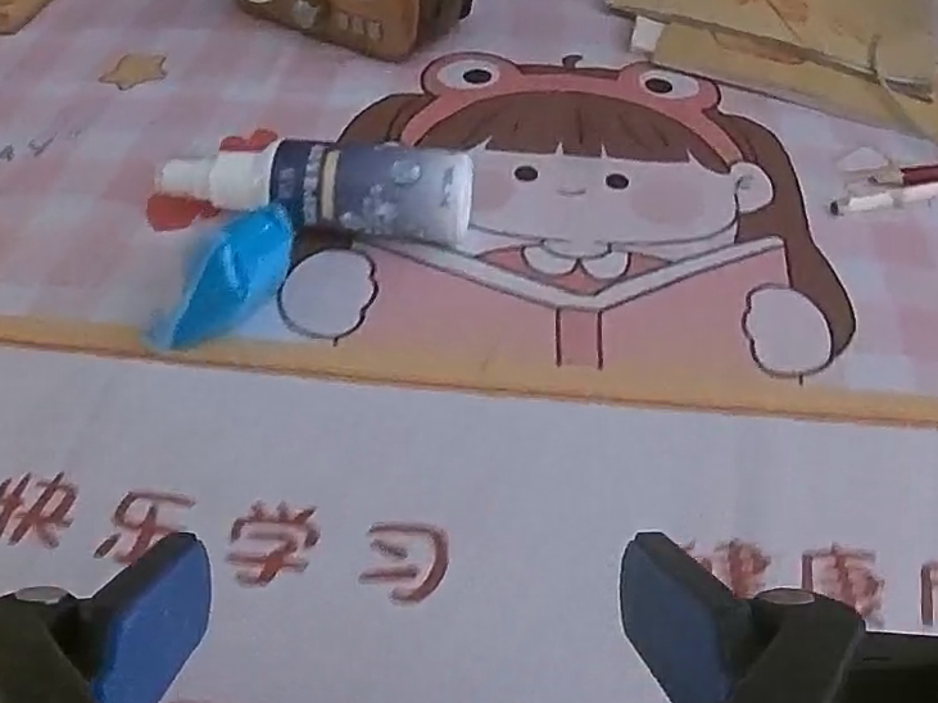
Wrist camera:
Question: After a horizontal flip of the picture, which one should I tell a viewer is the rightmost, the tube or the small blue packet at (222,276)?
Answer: The small blue packet

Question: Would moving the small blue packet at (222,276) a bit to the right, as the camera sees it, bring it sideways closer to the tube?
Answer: Yes

